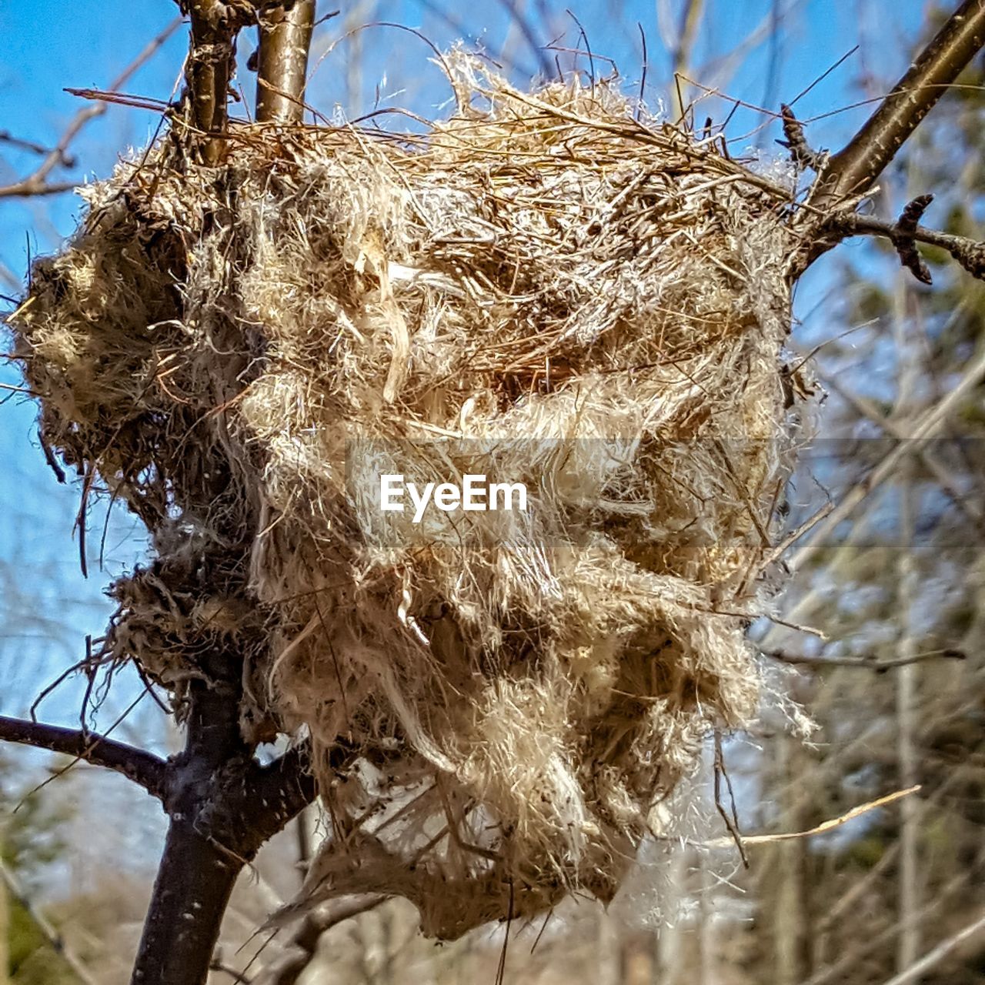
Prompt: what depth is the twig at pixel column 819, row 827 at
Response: 8.8 inches

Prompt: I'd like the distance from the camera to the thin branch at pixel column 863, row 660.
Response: 10.8 inches

